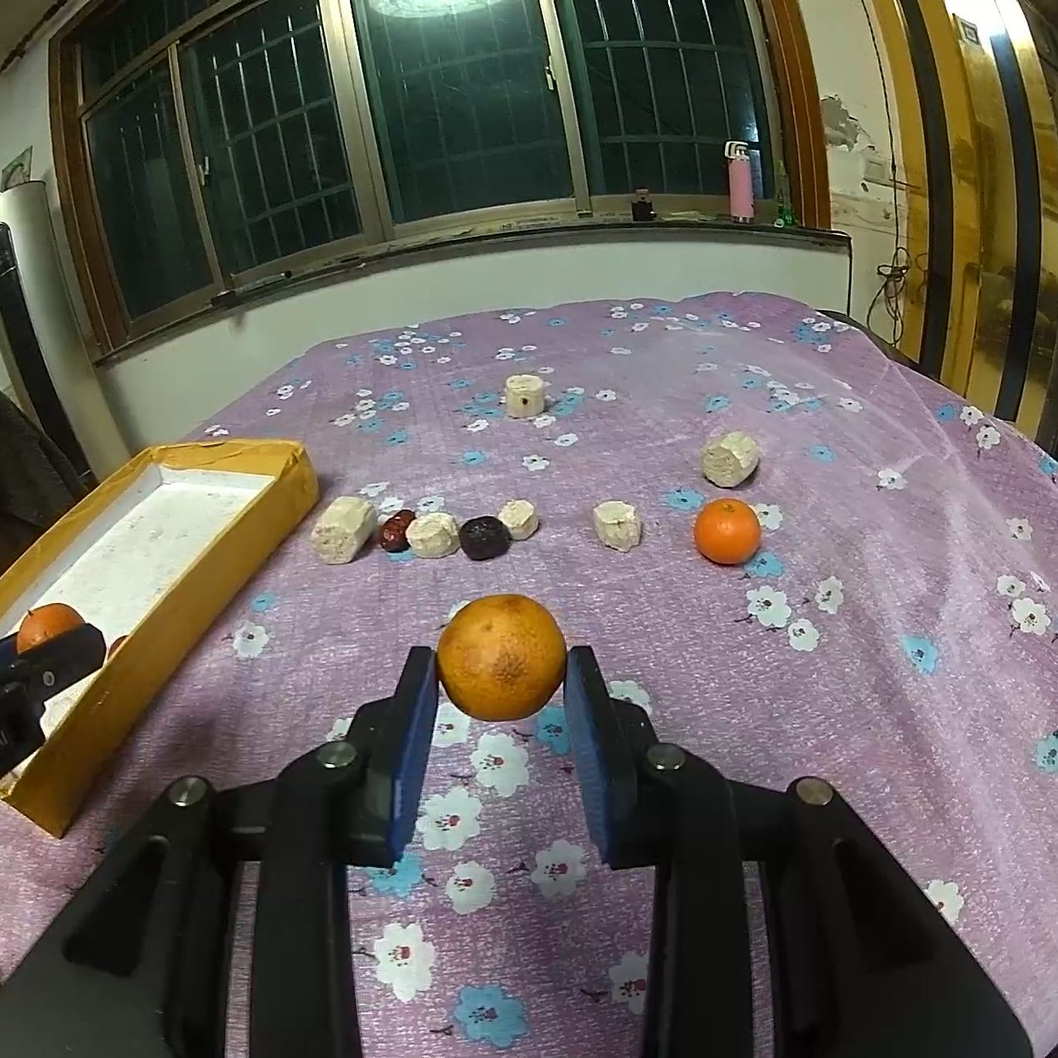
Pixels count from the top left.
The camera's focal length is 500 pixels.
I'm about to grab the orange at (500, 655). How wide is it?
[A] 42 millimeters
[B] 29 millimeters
B
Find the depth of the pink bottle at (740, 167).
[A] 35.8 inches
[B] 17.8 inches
A
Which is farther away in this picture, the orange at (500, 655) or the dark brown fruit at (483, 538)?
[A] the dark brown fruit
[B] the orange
A
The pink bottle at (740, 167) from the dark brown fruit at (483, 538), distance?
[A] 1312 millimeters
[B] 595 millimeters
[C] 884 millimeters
A
